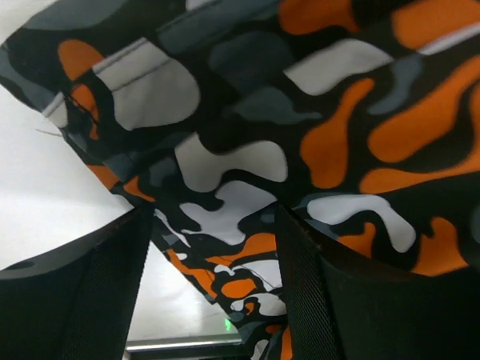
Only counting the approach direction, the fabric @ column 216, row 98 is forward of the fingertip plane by 0.008 meters.
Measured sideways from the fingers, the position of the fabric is 0.002 meters right.
